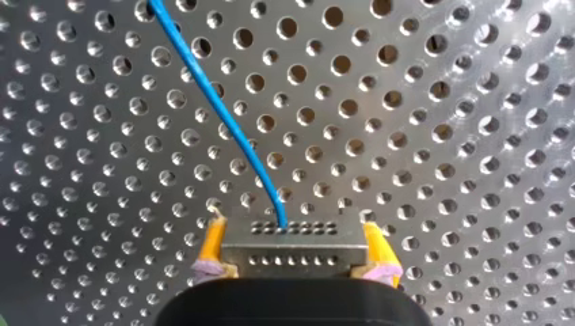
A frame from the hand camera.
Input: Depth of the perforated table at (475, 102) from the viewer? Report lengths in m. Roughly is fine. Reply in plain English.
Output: It's 0.18 m away.
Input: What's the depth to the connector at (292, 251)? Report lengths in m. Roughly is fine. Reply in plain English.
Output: 0.11 m from the camera.
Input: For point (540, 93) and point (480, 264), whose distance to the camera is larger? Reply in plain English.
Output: Point (480, 264) is further.
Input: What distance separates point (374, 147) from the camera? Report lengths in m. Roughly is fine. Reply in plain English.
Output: Close to 0.20 m.
